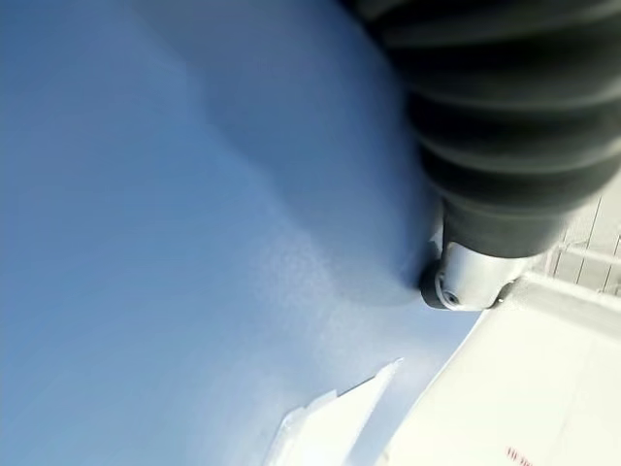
How far apart are point (x=383, y=145) and point (x=219, y=367) in real space, point to point?
Answer: That's roughly 68 mm.
How far is point (x=498, y=189) from me, looking through this camera?
Answer: It's 70 mm away.
What distance is point (x=383, y=145) from the camera at?
Answer: Roughly 73 mm from the viewpoint.
For this image, is point (x=283, y=348) less than 100 mm away from the camera? Yes or no?
Answer: yes
How far off is point (x=398, y=261) from whoever took this picture?
Answer: Estimated at 98 mm.
Report the depth value at point (x=204, y=435).
Answer: Around 82 mm.
how about point (x=219, y=367), is it farther than 50 mm from the camera
Yes or no?
Answer: yes
What distance separates point (x=297, y=336) from the camera?
Answer: Approximately 87 mm.
